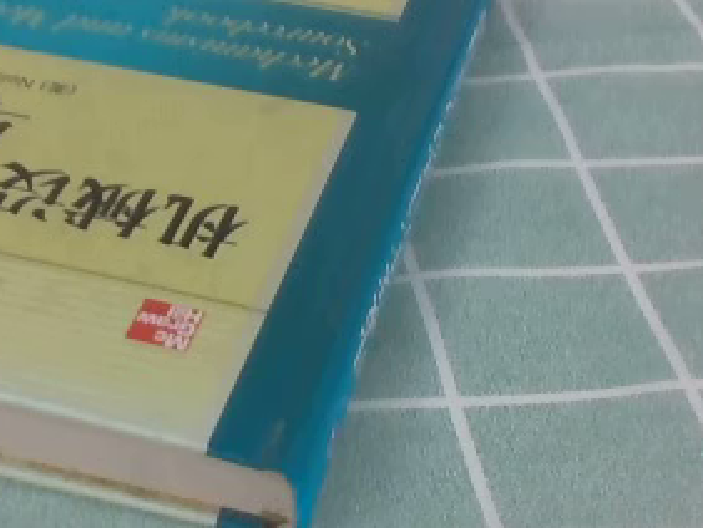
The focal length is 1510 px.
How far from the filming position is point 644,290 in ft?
1.171

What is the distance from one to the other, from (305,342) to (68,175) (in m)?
0.076

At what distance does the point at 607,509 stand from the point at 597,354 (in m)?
0.047

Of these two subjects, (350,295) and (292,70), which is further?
(292,70)

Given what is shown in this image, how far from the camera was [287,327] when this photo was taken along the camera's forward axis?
0.303 meters

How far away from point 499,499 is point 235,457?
5.7 cm

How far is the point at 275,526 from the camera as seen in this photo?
0.283 meters

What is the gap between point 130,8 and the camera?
15.75 inches

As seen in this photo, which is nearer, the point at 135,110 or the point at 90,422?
the point at 90,422

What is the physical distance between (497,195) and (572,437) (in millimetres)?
86

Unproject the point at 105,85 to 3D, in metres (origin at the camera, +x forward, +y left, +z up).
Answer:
(0.369, 0.060, 0.044)

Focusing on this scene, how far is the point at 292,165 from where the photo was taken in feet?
1.141

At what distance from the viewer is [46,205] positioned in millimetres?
329

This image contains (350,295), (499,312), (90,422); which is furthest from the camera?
(499,312)

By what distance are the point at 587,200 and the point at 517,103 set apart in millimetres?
45

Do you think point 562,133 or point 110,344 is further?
point 562,133

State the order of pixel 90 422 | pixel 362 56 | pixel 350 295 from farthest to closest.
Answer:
pixel 362 56 > pixel 350 295 > pixel 90 422

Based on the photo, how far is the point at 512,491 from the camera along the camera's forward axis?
0.992 ft

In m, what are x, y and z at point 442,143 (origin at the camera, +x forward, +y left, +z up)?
(0.402, -0.023, 0.031)

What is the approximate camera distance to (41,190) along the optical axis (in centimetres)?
33.3

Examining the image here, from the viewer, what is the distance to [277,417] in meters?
0.283

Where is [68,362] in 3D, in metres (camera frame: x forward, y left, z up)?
(0.290, 0.055, -0.019)

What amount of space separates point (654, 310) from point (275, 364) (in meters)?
0.101
